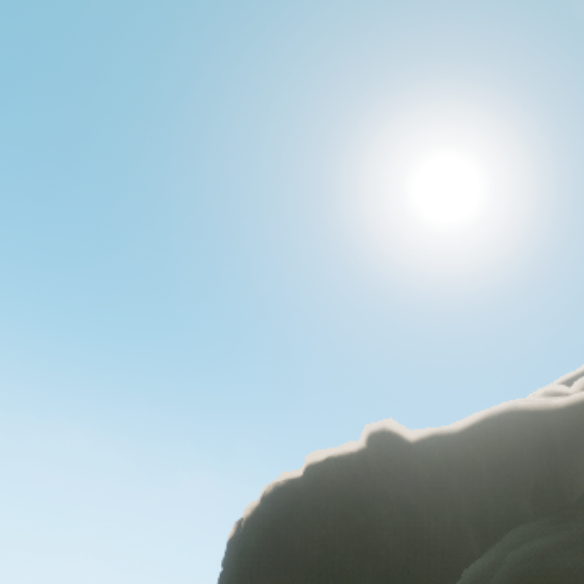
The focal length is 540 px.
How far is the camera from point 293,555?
3047 centimetres

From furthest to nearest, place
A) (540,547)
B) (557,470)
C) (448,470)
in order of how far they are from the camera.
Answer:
1. (448,470)
2. (557,470)
3. (540,547)

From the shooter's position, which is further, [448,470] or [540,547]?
[448,470]

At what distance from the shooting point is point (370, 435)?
1242 inches

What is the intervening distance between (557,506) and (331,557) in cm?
1209

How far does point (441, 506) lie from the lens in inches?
1135

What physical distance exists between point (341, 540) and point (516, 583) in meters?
13.4

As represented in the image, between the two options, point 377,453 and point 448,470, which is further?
point 377,453

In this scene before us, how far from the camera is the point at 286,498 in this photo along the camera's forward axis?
3368 centimetres

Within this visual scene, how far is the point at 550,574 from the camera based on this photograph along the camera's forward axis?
1744 cm

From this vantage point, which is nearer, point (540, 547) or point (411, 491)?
point (540, 547)

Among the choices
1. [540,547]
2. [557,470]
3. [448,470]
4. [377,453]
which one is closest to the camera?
[540,547]

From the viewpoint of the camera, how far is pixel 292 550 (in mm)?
30734

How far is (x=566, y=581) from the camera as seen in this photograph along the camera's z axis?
16519mm

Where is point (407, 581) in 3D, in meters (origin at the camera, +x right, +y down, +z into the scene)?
(5.65, 14.33, 27.23)

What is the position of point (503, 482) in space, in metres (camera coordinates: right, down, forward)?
(9.96, 9.07, 26.41)

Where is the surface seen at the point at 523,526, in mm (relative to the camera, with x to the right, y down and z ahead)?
(9291, 9502, 22492)

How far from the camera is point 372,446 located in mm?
31496

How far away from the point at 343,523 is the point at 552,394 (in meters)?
13.2

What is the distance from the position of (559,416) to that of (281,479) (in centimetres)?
1766

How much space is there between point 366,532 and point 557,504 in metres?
9.88

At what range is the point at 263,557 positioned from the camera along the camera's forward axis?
103ft

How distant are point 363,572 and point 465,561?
5061 millimetres
